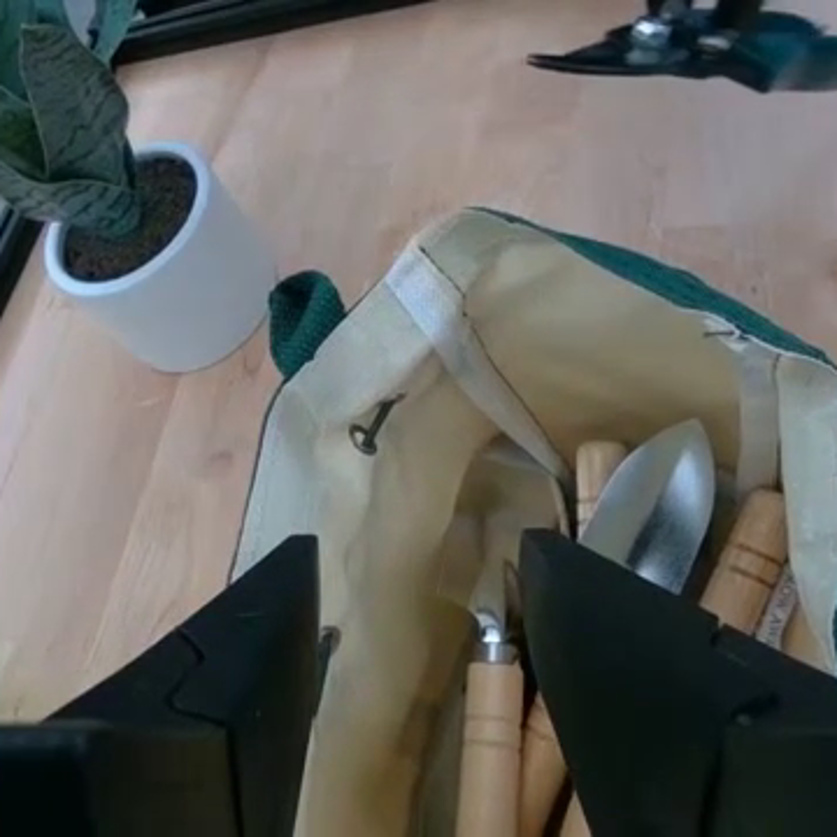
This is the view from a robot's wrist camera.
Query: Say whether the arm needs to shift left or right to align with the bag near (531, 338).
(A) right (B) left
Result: A
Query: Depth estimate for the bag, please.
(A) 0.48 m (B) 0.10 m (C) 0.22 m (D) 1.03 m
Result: C
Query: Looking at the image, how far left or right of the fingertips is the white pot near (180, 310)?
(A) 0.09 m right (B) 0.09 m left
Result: B
